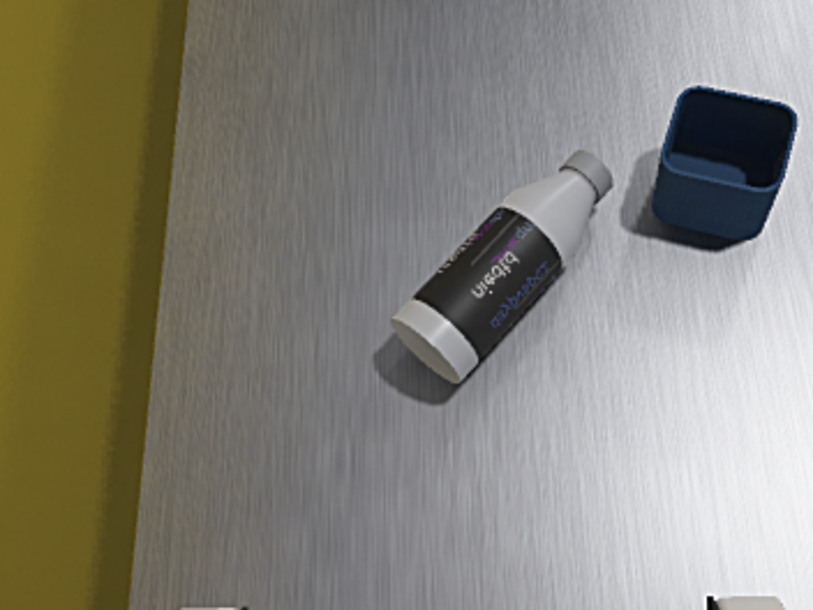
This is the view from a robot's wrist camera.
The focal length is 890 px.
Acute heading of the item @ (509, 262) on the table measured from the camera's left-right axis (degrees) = 47 degrees
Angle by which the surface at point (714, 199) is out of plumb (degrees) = 0 degrees
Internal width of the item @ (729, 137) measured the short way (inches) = 2.2in
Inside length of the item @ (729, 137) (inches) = 2.5in
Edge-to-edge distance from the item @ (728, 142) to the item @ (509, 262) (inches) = 0.9in
